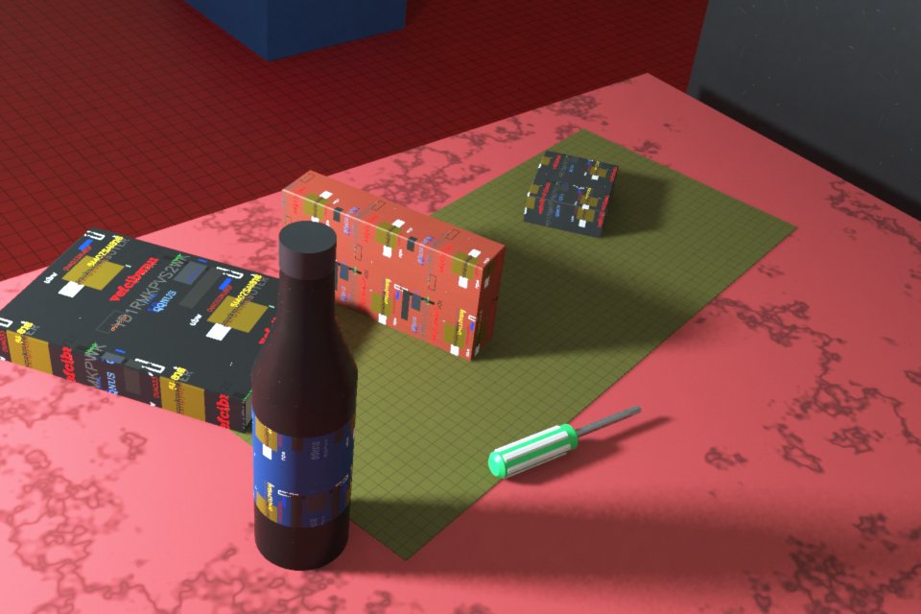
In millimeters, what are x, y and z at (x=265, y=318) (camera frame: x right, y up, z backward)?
(-146, -8, -844)

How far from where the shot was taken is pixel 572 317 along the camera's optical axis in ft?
3.06

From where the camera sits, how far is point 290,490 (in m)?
0.66

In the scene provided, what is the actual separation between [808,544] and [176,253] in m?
0.52

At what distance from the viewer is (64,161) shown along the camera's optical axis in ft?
8.00

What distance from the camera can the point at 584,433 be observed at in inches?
31.76

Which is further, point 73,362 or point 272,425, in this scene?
point 73,362

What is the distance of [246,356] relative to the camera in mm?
807

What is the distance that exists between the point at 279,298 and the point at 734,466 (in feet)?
1.25

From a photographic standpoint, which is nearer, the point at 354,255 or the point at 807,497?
the point at 807,497

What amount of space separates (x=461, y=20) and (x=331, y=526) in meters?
2.73

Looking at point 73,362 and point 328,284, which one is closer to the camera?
point 328,284

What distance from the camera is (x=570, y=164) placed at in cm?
107.4

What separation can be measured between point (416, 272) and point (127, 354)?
0.22 m

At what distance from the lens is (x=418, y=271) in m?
0.85

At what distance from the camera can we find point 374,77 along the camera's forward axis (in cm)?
290.2

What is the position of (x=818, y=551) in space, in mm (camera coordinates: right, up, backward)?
(241, -164, -756)
